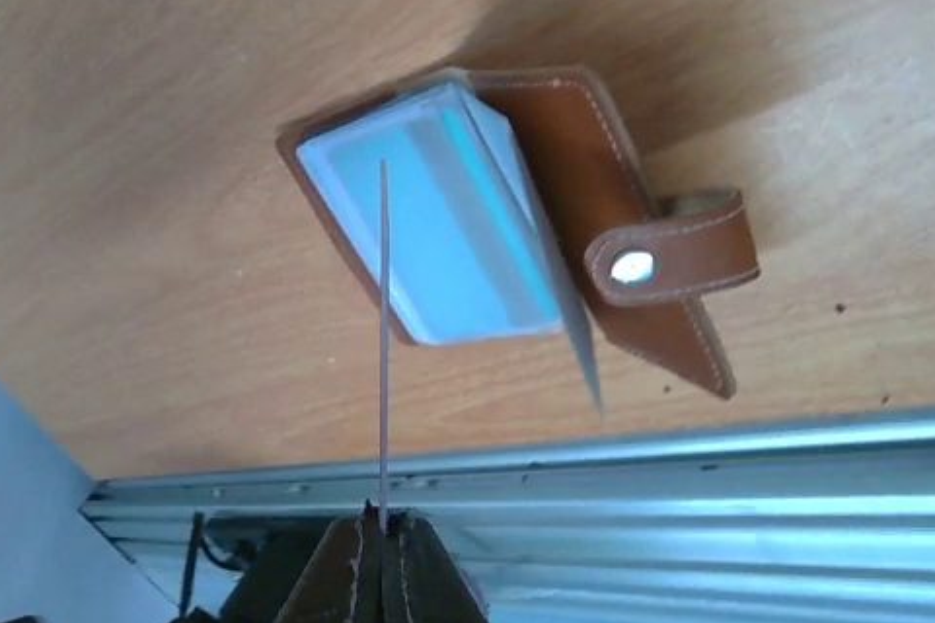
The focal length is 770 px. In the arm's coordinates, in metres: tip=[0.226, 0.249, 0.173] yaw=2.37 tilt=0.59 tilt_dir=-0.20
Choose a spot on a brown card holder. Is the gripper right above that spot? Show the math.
Brown card holder: at (696, 238)
Where the gripper would land: (691, 37)
Error right in the image ≈ 0.019 m
Error up in the image ≈ -0.019 m
Image right, in the arm's axes = (cos(yaw), sin(yaw)) = (cos(2.37), sin(2.37)) = (-0.717, 0.697)
Image up, in the arm's axes = (-sin(yaw), cos(yaw)) = (-0.697, -0.717)
Move = error right × image right + error up × image up = 0.019 × (-0.717, 0.697) + (-0.019) × (-0.697, -0.717) = (0.000, 0.027) m
New position = tip + move = (0.226, 0.249) + (0.000, 0.027) = (0.226, 0.276) m
Length of the move = √(0.000² + 0.027²) = 0.027 m
Lined up (within 0.02 m)? 0.027 ≥ 0.02, so no
